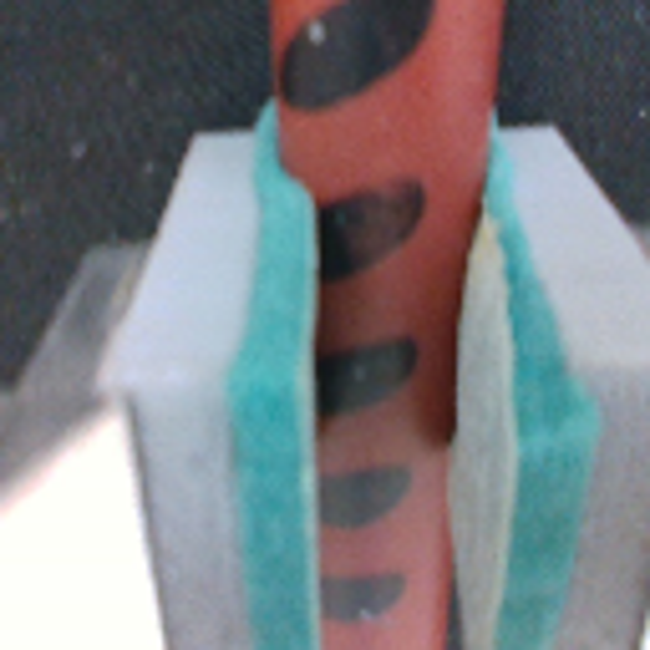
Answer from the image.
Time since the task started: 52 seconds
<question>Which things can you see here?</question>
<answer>red strip with dark ovals, gripper jaws with teal pads, dark surface</answer>
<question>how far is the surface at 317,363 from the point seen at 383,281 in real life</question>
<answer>Around 12 mm</answer>
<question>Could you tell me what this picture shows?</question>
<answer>A long red object with a row of dark oval marks sits between two pale gripper jaws lined with teal padding, over a dark surface.</answer>
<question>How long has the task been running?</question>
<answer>52 seconds</answer>
